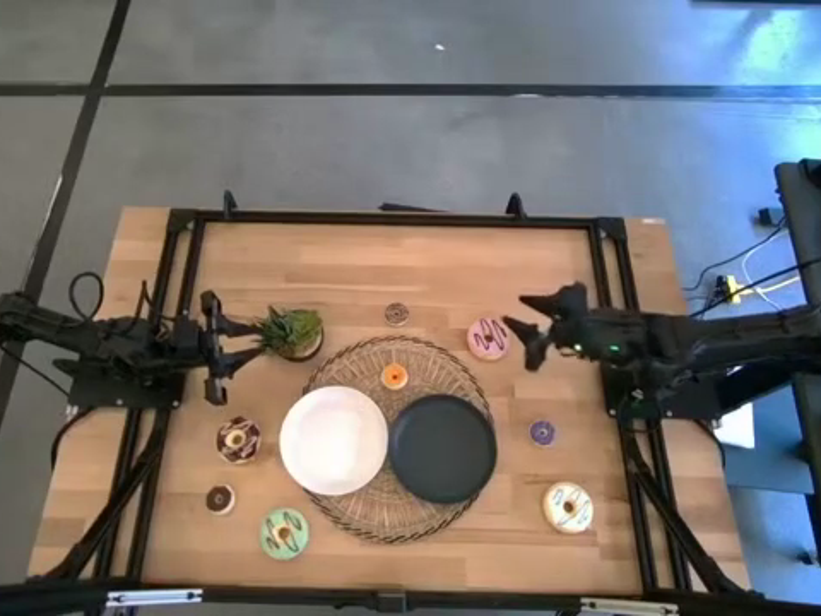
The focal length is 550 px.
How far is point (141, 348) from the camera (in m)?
0.79
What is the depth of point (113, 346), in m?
0.78
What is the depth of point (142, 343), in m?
0.79
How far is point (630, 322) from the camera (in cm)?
75.4
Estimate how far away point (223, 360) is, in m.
0.84
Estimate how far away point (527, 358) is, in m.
0.85
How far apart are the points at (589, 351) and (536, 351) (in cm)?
8.6
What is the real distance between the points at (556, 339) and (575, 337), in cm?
3.4
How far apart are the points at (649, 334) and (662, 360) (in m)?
0.04
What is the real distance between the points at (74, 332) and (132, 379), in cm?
11.7
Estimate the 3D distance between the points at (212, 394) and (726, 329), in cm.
75.7
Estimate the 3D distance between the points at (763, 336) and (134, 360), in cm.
90.4
